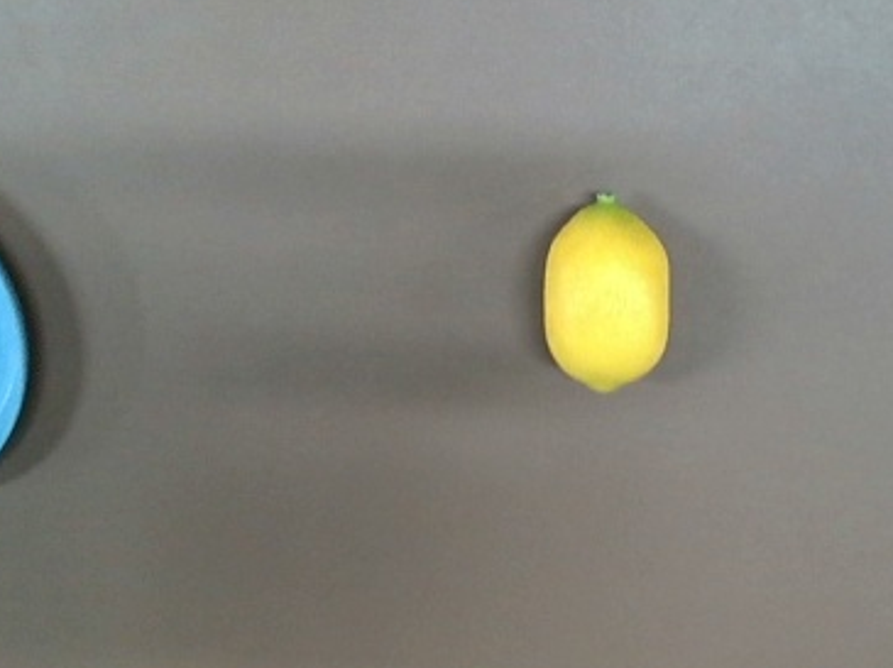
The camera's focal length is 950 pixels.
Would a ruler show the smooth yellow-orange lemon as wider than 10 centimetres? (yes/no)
No.
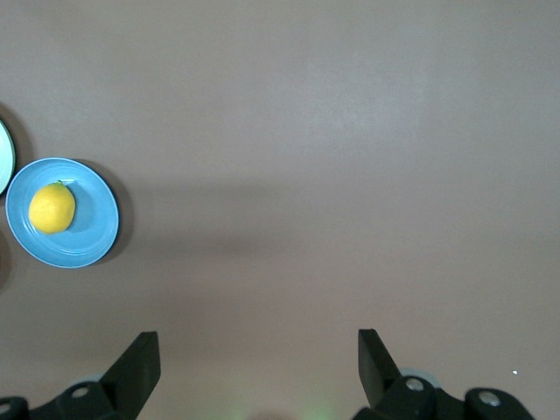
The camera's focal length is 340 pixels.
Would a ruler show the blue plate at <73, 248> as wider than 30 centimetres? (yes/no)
No.
